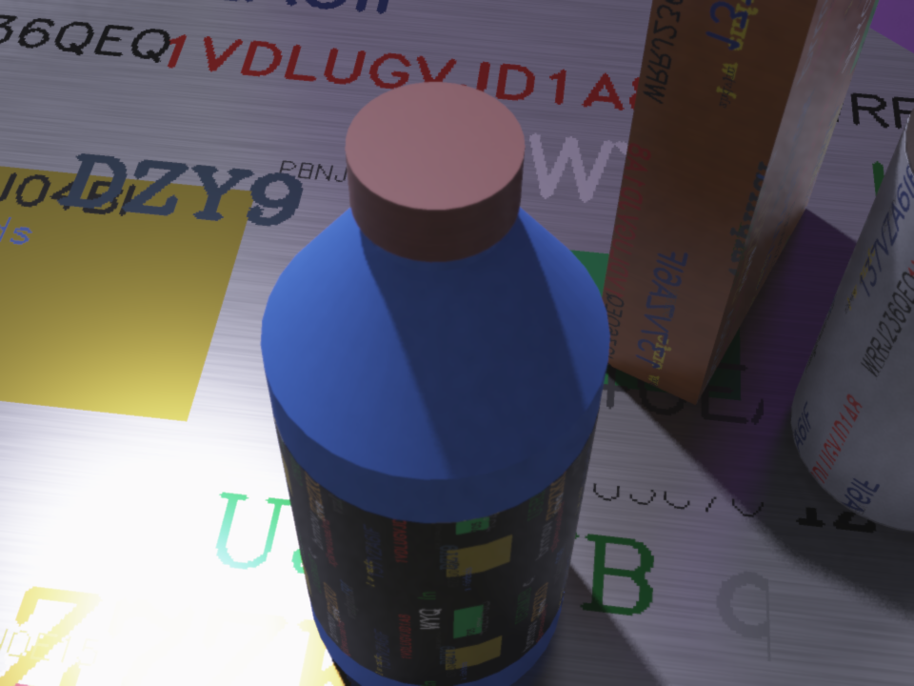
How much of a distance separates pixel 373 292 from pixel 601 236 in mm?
212

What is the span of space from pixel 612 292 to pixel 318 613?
0.124 meters

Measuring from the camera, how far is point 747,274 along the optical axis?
0.355 m

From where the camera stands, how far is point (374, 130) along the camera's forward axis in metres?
0.209

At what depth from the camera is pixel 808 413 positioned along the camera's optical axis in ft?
1.158

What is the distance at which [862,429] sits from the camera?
329mm

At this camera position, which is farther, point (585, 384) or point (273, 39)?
point (273, 39)

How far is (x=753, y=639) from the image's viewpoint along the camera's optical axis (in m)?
0.334

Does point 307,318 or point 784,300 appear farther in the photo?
point 784,300

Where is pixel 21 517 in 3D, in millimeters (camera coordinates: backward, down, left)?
(-354, 50, 124)

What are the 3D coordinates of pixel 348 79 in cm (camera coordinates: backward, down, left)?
(-46.4, -9.8, 4.0)

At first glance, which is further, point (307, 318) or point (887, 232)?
point (887, 232)

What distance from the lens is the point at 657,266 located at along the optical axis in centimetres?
34.2

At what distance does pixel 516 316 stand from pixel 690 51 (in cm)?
9.6

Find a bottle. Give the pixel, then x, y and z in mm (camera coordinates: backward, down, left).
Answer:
[435,399], at (-223, 10, 4)

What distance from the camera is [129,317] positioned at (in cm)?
39.6

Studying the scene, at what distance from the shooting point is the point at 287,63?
1.537ft

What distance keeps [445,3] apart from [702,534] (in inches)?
9.63
